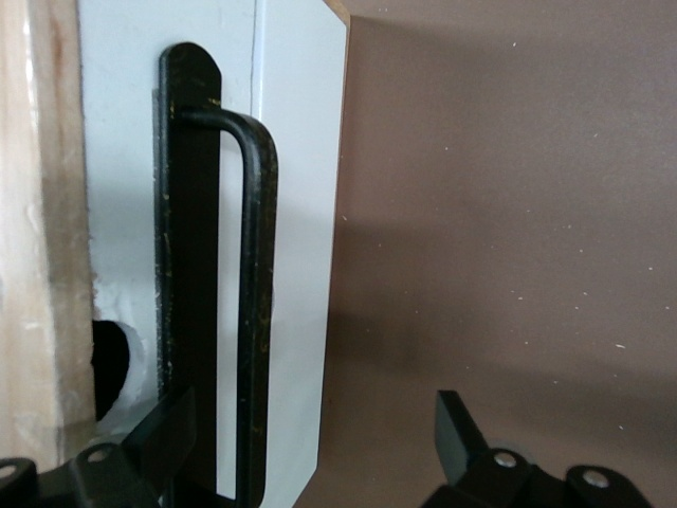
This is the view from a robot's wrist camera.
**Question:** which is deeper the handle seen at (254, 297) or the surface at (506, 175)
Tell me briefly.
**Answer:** Farther: the surface at (506, 175)

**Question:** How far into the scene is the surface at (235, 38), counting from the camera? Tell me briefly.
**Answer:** Maybe 161 mm.

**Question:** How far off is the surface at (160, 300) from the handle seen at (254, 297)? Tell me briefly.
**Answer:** It's about 33 mm.

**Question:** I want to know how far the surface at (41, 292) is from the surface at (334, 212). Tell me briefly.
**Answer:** 208 mm

